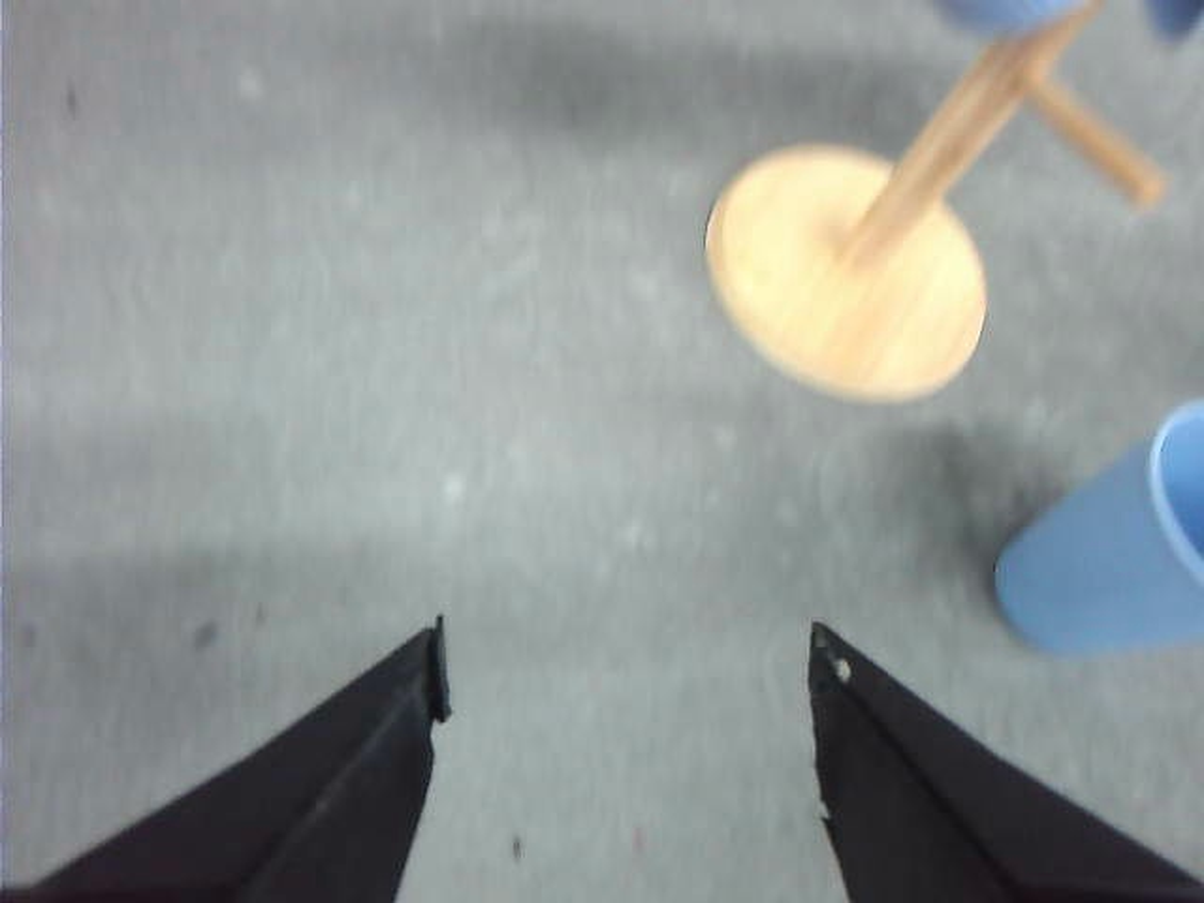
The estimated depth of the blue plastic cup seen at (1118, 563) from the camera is 309 mm.
